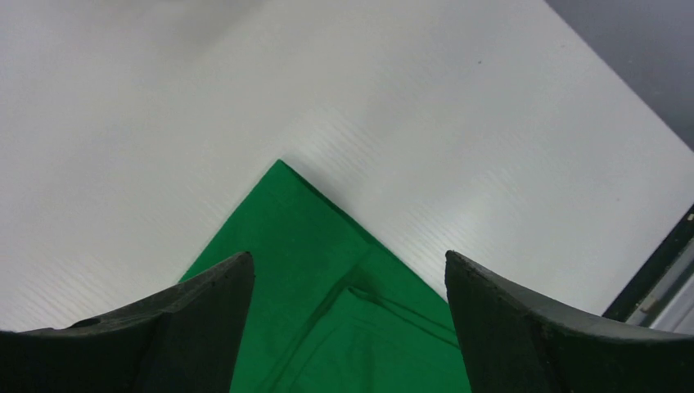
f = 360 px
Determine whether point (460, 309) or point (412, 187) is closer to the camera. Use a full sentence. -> Depth-wise, of point (460, 309) and point (412, 187), the nearer is point (460, 309).
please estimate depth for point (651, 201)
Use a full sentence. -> The distance from the camera to point (651, 201) is 281 mm.
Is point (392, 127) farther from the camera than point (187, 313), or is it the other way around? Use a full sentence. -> Of point (392, 127) and point (187, 313), the one with the larger depth is point (392, 127).
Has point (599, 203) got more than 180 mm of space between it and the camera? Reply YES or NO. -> YES.
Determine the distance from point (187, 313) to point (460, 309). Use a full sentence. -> The segment joining point (187, 313) and point (460, 309) has a length of 90 mm.
